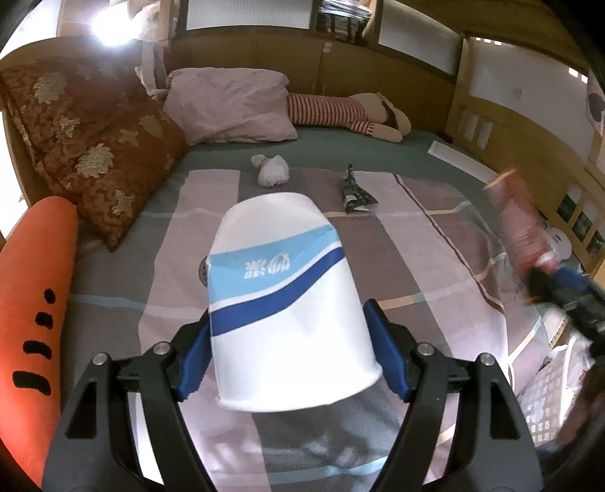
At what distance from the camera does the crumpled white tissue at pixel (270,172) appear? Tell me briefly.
Around 459 mm.

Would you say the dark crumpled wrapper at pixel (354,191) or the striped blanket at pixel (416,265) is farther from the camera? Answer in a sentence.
The dark crumpled wrapper is the farther one.

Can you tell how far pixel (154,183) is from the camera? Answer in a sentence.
I'd estimate 420 mm.

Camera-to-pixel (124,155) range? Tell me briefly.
324 mm.

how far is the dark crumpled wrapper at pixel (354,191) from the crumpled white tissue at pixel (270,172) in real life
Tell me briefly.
Just about 174 mm.

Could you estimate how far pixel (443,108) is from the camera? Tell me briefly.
About 1231 mm from the camera.

